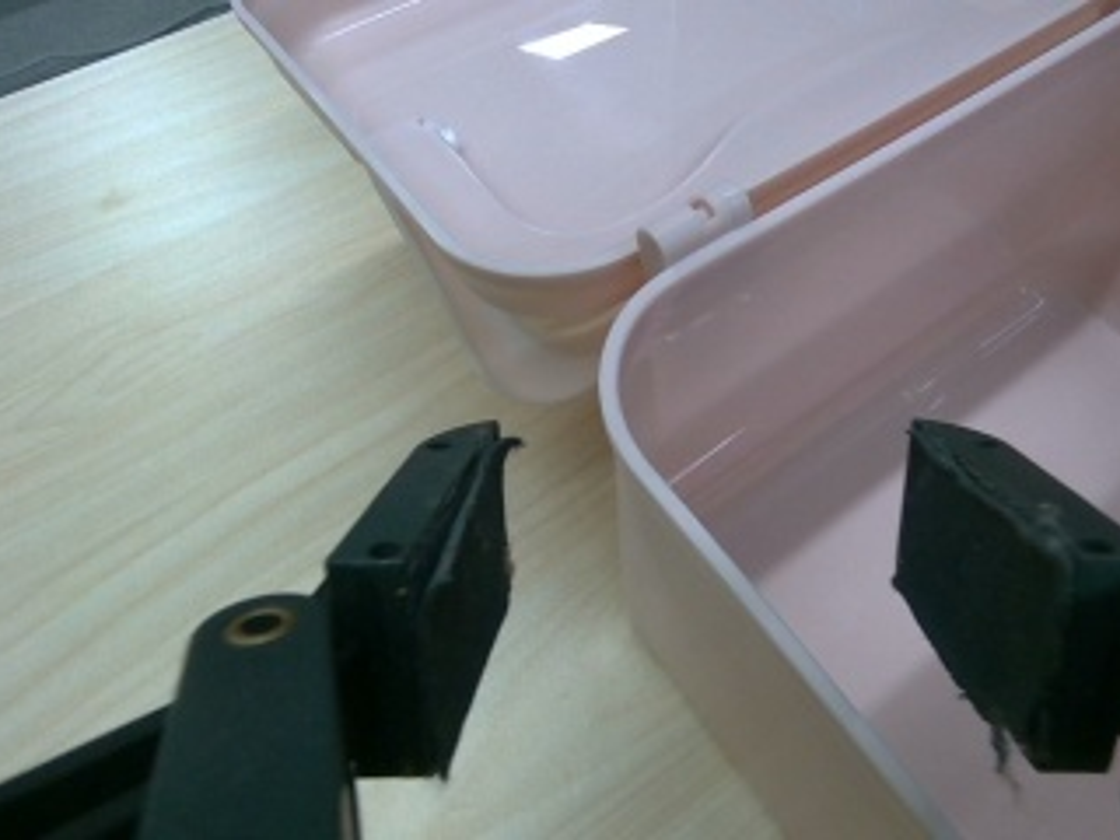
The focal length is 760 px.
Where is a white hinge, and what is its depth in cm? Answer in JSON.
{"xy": [715, 211], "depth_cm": 13.5}
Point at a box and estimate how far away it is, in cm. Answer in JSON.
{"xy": [1083, 278], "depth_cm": 28.1}
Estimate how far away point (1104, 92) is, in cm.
18.9
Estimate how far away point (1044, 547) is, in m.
0.073
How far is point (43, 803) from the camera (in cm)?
5.8
